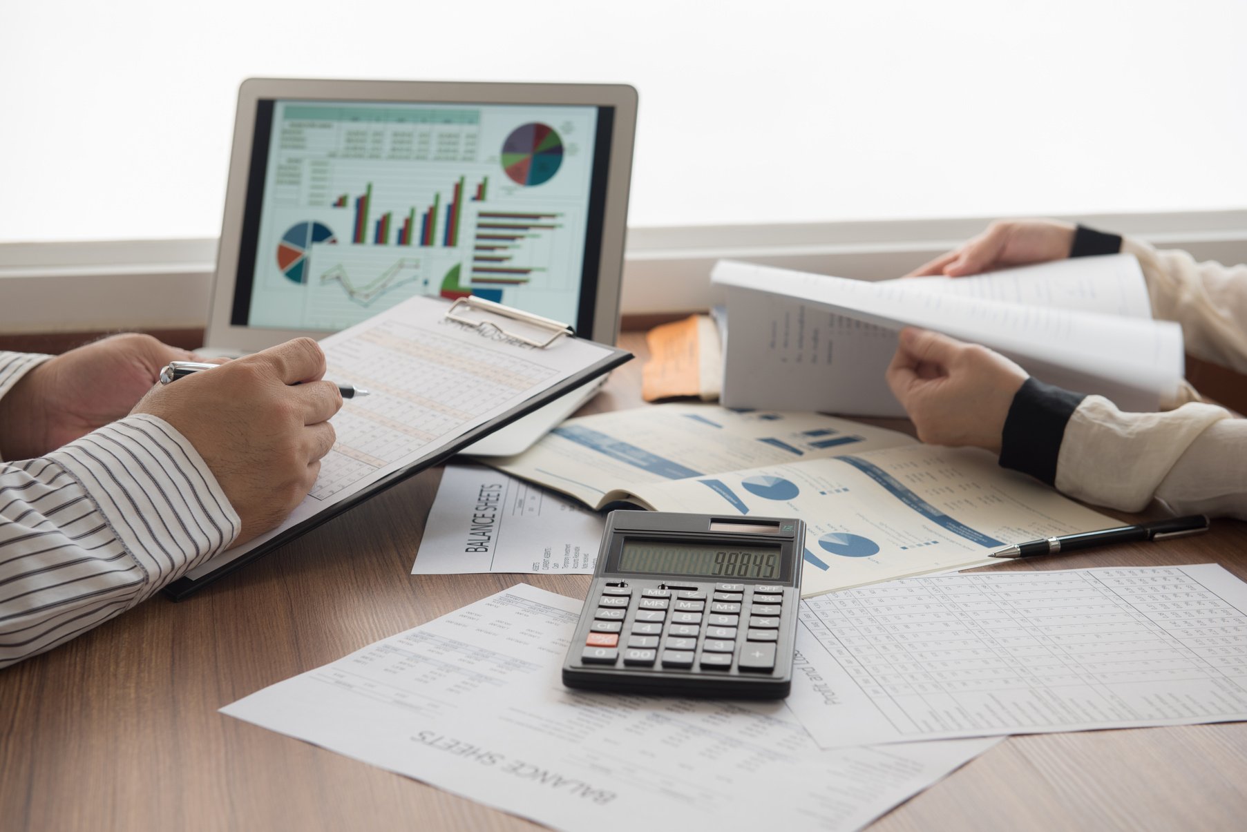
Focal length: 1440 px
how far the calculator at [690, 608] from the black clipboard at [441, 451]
I get 7.0 in.
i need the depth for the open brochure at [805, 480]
Approximately 33.1 in.
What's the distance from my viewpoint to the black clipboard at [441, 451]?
Around 30.3 in.
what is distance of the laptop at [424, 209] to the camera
Somewhere near 40.6 in.
